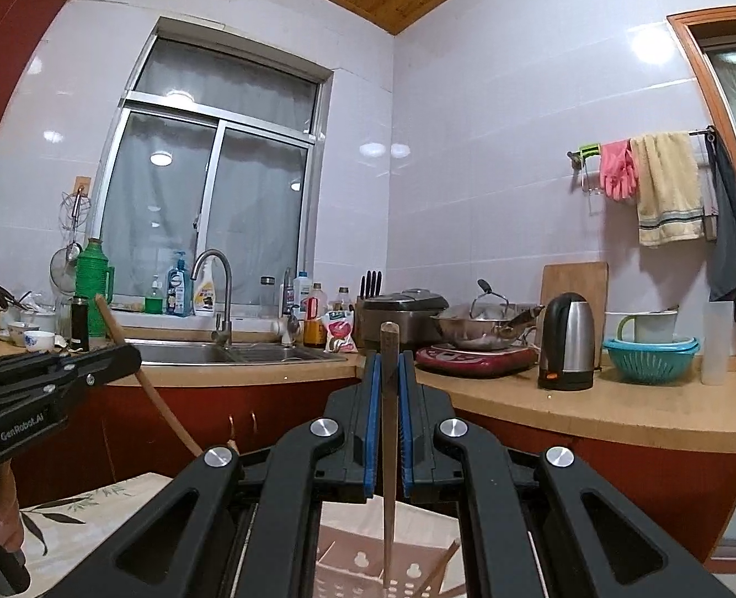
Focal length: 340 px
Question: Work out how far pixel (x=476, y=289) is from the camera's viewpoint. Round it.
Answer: 140 cm.

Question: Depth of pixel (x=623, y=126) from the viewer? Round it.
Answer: 84 cm.

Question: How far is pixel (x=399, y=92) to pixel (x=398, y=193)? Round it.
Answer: 72 cm.

